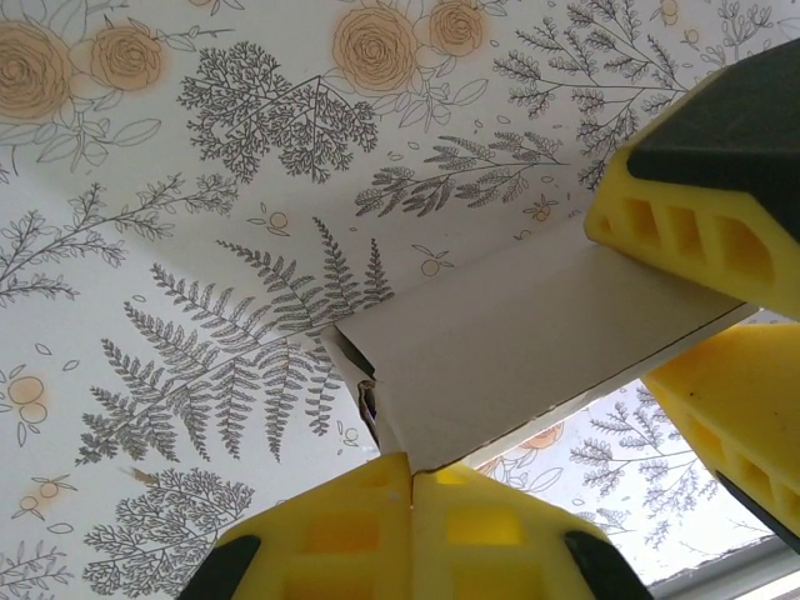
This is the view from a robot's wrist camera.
If the end effector wanted to touch the paper box located at (476, 359), how should it shift along each of its own axes (inches)?
right: 0.5 inches; up: 0.7 inches; forward: 0.6 inches
